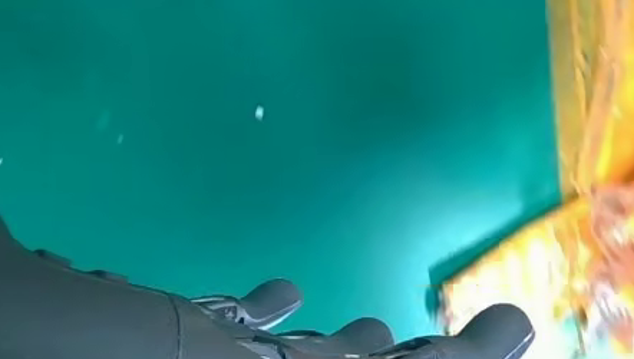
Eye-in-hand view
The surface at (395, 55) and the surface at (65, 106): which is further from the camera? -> surface at (395, 55)
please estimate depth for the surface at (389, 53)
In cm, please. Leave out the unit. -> 27.6
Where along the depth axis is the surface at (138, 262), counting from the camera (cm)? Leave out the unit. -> 28.5
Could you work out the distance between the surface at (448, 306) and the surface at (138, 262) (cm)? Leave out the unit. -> 20.1
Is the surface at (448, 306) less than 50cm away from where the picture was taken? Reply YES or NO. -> YES
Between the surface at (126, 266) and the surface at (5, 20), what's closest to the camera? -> surface at (5, 20)
